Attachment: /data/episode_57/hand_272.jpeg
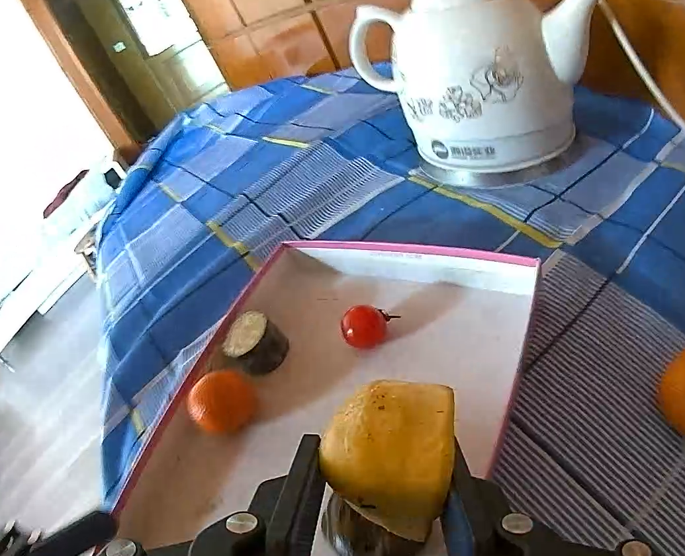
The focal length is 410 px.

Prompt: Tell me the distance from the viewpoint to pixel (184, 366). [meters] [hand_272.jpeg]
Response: 0.28 m

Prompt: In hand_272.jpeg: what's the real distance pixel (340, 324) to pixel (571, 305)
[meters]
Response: 0.14 m

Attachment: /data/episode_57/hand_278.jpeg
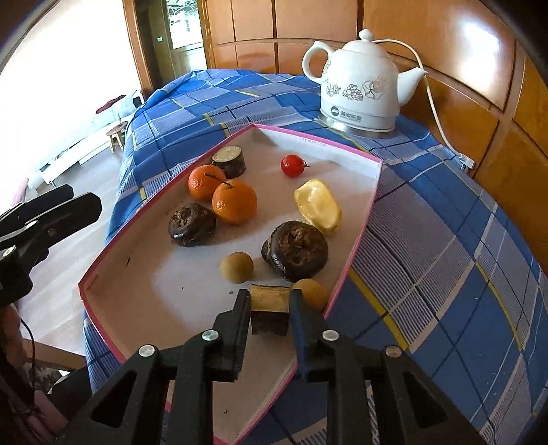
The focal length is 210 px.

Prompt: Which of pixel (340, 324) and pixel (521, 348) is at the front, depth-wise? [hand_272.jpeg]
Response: pixel (521, 348)

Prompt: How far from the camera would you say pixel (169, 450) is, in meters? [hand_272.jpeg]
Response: 0.23 m

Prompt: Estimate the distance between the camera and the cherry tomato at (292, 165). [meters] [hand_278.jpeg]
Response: 0.22 m

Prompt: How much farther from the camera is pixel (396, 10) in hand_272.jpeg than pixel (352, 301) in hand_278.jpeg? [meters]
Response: 0.37 m

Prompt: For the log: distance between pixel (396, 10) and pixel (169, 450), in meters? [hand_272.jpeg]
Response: 0.63 m

